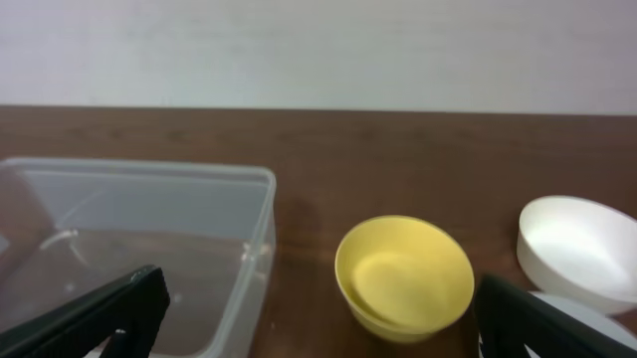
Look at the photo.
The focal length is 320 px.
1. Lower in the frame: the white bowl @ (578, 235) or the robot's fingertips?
the robot's fingertips
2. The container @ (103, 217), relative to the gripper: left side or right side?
left
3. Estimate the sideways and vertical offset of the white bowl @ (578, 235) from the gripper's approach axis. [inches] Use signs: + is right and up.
(11.0, -5.0)
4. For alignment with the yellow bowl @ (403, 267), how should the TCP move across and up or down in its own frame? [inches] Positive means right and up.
(3.5, -5.9)
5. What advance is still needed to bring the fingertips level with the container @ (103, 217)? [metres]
0.259
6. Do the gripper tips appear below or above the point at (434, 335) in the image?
above
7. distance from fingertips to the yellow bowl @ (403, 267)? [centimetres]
25.9
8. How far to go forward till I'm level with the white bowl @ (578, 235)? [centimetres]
21.4
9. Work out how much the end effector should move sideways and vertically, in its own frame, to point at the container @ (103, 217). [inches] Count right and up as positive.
(-10.2, -5.3)
